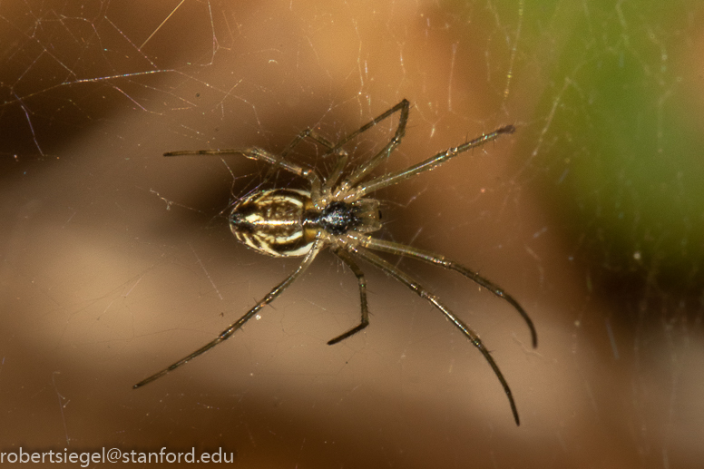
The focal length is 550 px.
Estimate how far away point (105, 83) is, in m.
0.017
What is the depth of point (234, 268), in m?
0.020
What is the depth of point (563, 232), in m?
0.027
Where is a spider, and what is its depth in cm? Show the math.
Position in the image: (343, 227)
Edge pixels: (166, 153), (528, 317)
Size in the image = √((528 - 166)² + (317 - 153)²) = 397 px
Physical size ≈ 1.5 cm
Depth = focal length · physical size / size in the image = 550 · 1.5 / 397 = 2.1 cm
